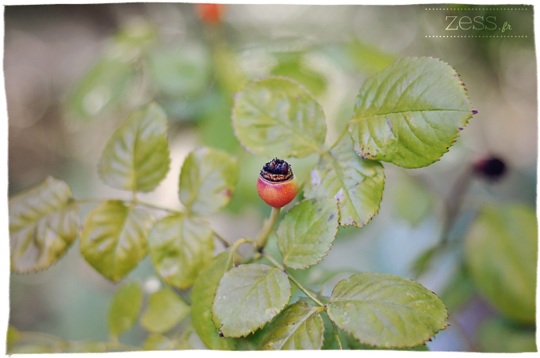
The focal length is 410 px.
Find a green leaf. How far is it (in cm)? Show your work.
Location: (409, 112)
Edge pixels: (354, 148), (461, 82)
Apparent size = sqrt((461 - 354)^2 + (148 - 82)^2) = 126 px
Physical size ≈ 3.6 cm
Distance = focal length * physical size / apparent size = 410 * 3.6 / 126 = 11.7 cm
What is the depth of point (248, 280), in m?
0.121
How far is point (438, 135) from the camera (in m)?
0.114
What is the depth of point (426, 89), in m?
0.115
